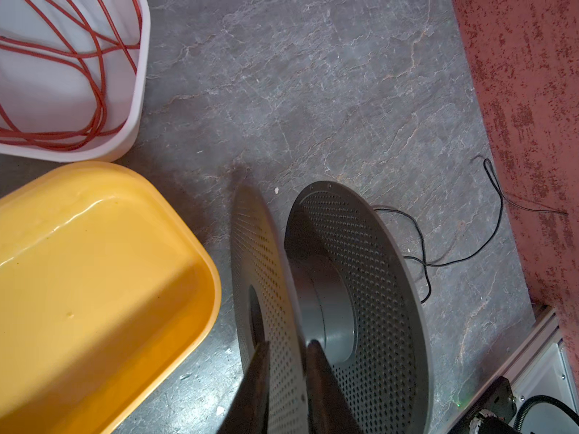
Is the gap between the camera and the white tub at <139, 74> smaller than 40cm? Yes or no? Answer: yes
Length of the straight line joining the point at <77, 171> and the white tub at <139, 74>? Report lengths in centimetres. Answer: about 8.5cm
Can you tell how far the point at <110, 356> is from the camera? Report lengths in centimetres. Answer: about 23.1cm
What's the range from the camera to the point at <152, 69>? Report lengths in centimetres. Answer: about 25.8cm
